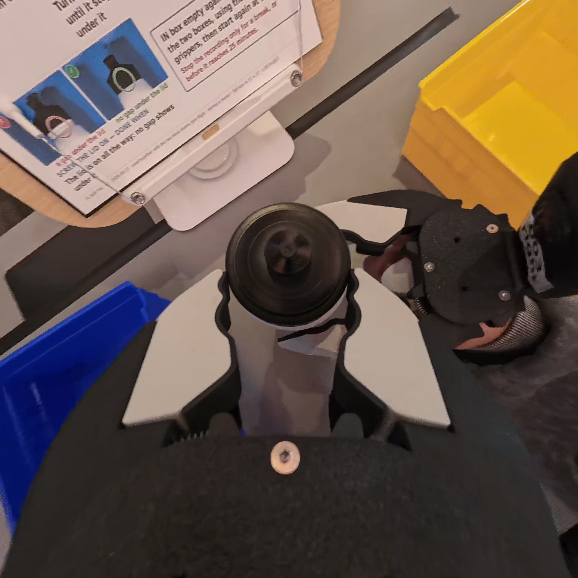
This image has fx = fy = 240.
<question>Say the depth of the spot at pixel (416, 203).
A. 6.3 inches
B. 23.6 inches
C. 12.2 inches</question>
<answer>A</answer>
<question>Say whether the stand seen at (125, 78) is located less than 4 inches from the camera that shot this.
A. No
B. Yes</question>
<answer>A</answer>
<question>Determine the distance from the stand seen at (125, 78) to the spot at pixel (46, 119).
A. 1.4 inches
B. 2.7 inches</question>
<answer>B</answer>
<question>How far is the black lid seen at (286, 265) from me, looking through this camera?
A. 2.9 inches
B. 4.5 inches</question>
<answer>B</answer>
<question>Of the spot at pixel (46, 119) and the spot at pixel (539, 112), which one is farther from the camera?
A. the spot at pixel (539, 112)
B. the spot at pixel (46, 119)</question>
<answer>A</answer>
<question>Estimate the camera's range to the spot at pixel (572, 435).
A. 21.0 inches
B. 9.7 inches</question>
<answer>B</answer>
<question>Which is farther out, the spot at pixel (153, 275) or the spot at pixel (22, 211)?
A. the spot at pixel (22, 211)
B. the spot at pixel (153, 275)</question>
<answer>A</answer>
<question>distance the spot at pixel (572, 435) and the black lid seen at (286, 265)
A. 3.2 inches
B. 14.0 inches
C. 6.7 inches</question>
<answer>B</answer>
